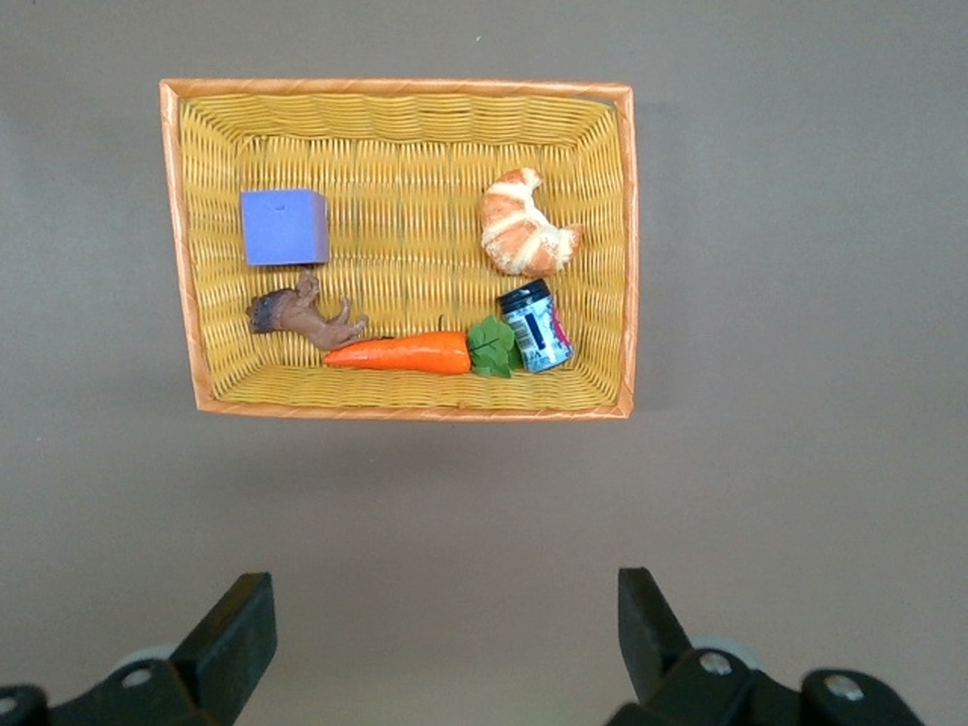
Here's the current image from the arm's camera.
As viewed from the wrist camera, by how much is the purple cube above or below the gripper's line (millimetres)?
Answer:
up 144
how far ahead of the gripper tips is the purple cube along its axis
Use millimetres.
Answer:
352
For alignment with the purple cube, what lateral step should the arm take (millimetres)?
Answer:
left 159
